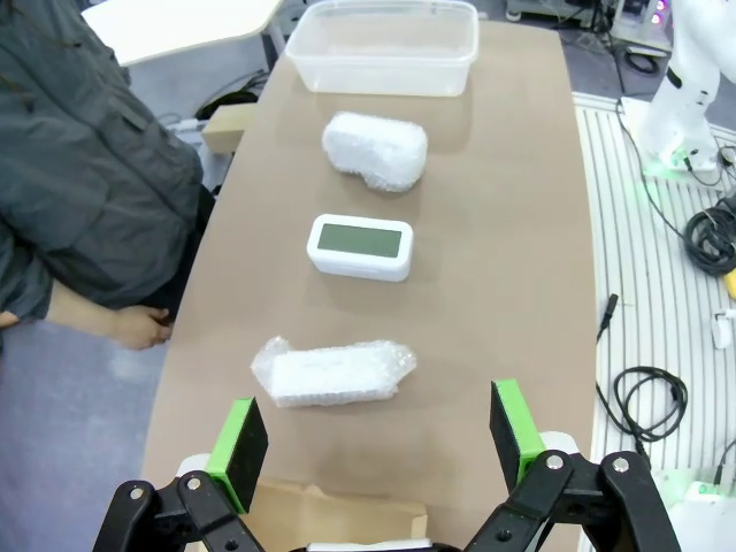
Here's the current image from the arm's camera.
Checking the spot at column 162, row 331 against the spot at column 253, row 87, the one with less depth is the spot at column 162, row 331.
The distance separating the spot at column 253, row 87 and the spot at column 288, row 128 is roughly 68 inches.
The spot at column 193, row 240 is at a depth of 32 inches.
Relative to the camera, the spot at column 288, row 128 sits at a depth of 28 inches.
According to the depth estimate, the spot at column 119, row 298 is 27 inches from the camera.
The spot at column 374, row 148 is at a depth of 22 inches.
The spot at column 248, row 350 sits 22 inches from the camera.
